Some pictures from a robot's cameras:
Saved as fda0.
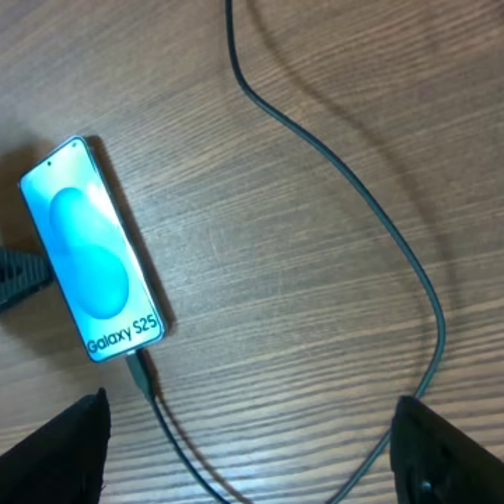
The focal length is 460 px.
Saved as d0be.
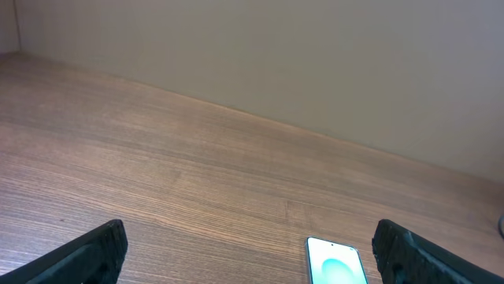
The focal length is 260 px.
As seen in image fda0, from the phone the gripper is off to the right.
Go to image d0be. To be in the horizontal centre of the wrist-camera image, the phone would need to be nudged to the left.
